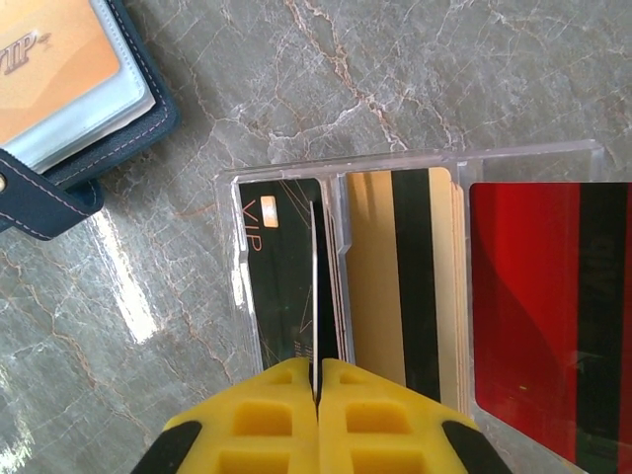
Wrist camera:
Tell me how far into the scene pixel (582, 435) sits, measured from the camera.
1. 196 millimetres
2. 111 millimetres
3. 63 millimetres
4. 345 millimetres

2. 111 millimetres

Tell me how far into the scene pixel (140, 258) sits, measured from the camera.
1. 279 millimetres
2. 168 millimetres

2. 168 millimetres

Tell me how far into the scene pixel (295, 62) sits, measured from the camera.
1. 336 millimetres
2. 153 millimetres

2. 153 millimetres

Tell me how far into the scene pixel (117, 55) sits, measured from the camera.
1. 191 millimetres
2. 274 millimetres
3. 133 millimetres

3. 133 millimetres

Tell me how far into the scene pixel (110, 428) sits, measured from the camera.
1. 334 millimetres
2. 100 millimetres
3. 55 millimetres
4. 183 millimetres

4. 183 millimetres

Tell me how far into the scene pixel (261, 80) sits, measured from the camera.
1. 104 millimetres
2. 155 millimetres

2. 155 millimetres

